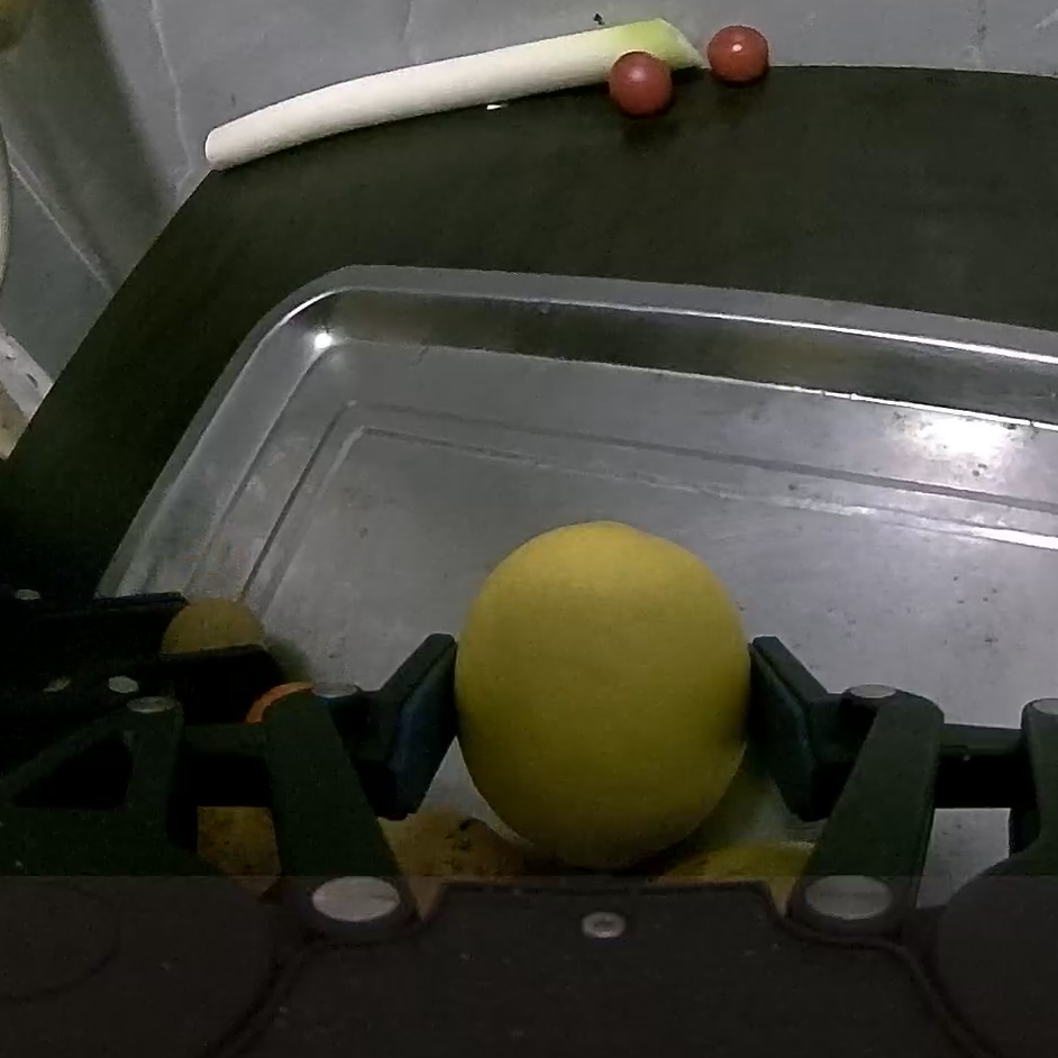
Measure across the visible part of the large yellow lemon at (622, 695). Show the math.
True span ≈ 4.7 cm
Edges: (454, 695), (749, 695)
Span in the image = 749 − 454 = 295 px
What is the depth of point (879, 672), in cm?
16.9
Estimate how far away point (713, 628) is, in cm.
12.9
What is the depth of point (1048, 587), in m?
0.17
